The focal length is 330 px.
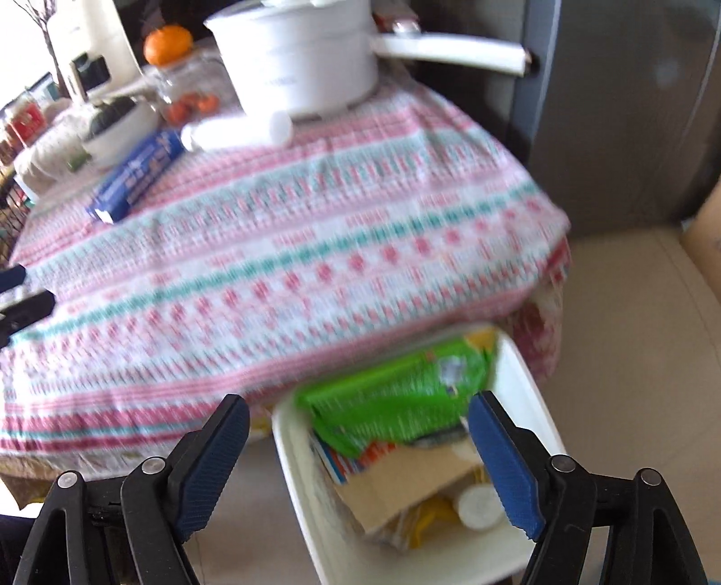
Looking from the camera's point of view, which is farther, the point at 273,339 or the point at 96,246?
the point at 96,246

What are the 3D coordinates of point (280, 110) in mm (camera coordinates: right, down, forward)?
(-104, -243, 368)

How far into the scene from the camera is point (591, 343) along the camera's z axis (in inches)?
21.24

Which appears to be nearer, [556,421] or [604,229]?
[556,421]

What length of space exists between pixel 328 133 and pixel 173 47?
322 mm

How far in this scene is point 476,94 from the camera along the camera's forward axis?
20.01 inches

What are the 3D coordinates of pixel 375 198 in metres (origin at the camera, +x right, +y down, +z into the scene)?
(0.013, -0.104, 0.324)

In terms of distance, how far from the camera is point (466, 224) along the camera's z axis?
0.960ft

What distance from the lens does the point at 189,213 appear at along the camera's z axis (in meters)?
0.352

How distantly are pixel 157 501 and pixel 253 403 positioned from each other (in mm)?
215

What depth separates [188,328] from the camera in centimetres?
27.3

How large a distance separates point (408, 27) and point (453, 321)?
37.8 centimetres

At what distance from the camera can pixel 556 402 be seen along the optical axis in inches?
19.53

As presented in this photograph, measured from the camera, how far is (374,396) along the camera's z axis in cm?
29.5

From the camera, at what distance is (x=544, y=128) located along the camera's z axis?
0.383 m

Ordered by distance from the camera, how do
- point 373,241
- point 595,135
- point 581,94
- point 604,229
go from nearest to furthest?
point 373,241
point 581,94
point 595,135
point 604,229

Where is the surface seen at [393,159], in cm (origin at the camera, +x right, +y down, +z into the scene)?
(3.5, -16.2, 35.3)

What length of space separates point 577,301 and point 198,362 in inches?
26.16

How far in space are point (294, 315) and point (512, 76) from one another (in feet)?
1.519

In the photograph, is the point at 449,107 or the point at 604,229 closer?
the point at 449,107

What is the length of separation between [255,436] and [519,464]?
11.93 inches

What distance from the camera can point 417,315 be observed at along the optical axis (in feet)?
0.814

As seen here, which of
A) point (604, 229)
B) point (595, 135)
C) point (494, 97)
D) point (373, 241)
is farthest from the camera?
point (604, 229)
